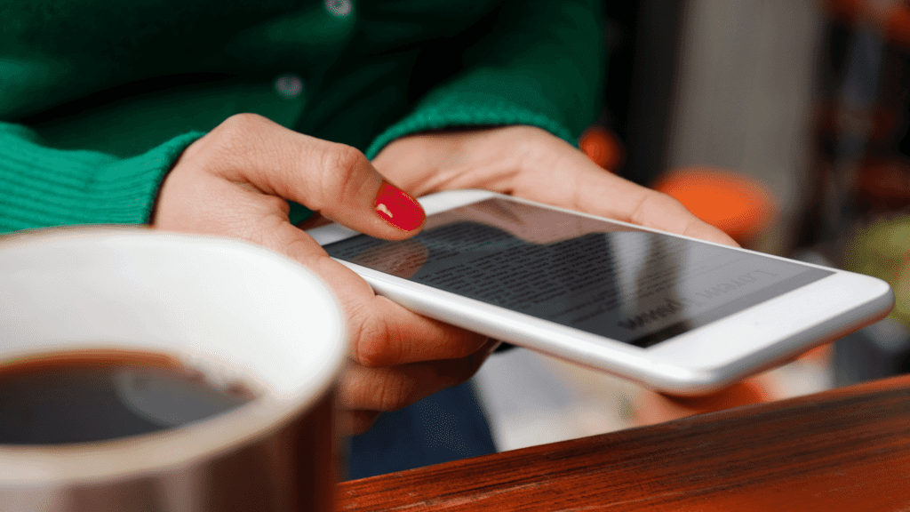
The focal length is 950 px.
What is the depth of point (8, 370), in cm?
13.1
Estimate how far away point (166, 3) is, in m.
0.276
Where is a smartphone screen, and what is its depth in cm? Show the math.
Location: (579, 270)
Edges: (329, 245), (831, 275)
Size in the image = √((831 − 329)² + (275 − 245)²) = 503 px
Actual size ≈ 11.6 cm
Distance from the camera = focal length × actual size / size in the image = 950 × 11.6 / 503 = 21.9 cm
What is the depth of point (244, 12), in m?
0.288
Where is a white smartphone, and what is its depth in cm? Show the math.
Location: (608, 291)
Edges: (307, 231), (885, 314)
Size in the image = √((885 − 307)² + (314 − 231)²) = 584 px
Actual size ≈ 12.6 cm
Distance from the camera = focal length × actual size / size in the image = 950 × 12.6 / 584 = 20.5 cm
